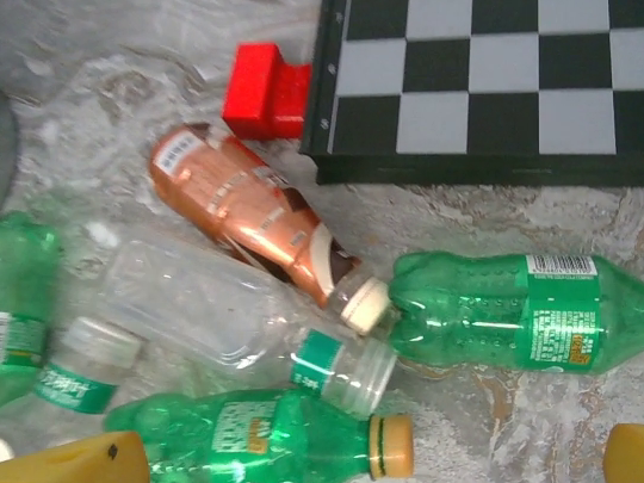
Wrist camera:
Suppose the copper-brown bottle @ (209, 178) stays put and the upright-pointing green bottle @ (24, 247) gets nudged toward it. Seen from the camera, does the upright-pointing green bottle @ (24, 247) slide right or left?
Right.
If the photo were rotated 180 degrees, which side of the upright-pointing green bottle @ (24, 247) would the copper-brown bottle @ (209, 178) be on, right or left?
Left.
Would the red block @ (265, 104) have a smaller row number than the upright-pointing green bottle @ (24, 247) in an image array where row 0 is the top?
Yes.
